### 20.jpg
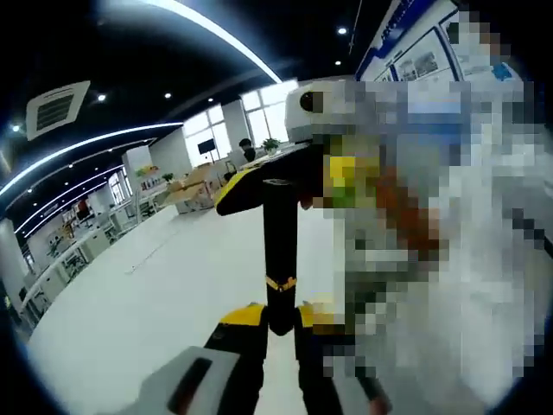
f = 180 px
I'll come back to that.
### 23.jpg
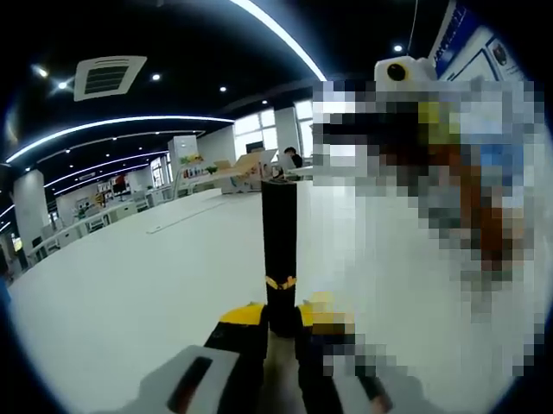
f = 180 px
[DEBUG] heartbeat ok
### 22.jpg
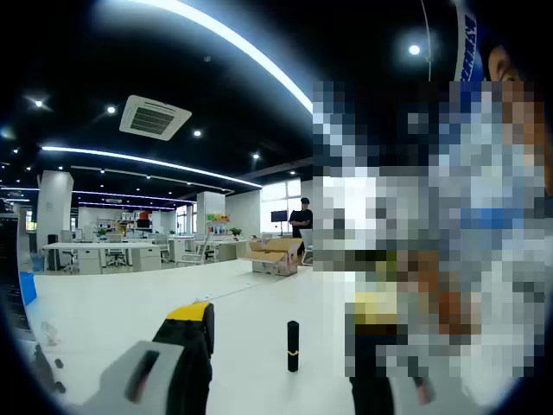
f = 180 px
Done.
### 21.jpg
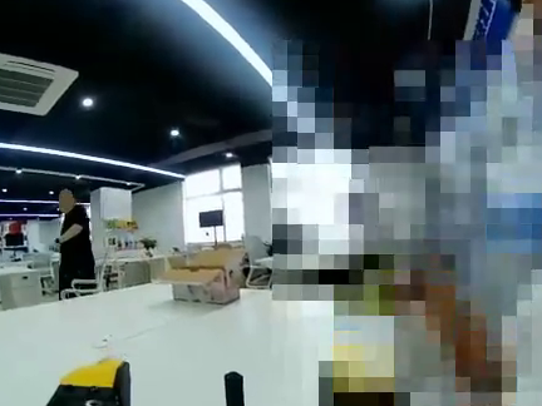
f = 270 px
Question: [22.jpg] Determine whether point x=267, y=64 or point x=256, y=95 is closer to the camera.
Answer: Looking at point x=267, y=64 and point x=256, y=95, the camera sits closer to point x=267, y=64.

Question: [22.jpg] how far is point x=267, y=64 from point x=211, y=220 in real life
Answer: Point x=267, y=64 lies at a distance from point x=211, y=220 of about 4179 mm.

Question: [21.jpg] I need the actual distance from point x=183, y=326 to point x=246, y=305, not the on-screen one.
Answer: The real-world distance between point x=183, y=326 and point x=246, y=305 is approximately 269 mm.

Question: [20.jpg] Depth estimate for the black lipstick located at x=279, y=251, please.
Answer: The range from the camera to the black lipstick located at x=279, y=251 is 101 mm.

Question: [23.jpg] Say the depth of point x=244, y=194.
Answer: The depth of point x=244, y=194 is 766 mm.

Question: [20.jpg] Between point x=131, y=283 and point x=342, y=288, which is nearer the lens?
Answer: Comparing point x=342, y=288 and point x=131, y=283, the smaller distance from the camera belongs to point x=342, y=288.

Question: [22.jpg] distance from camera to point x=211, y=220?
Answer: The camera's distance to point x=211, y=220 comes out to 4774 mm.

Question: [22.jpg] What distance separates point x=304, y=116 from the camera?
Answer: From the lens, point x=304, y=116 is about 2866 mm away.

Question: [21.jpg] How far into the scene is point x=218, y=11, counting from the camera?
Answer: The photo places point x=218, y=11 at a depth of 1595 mm.

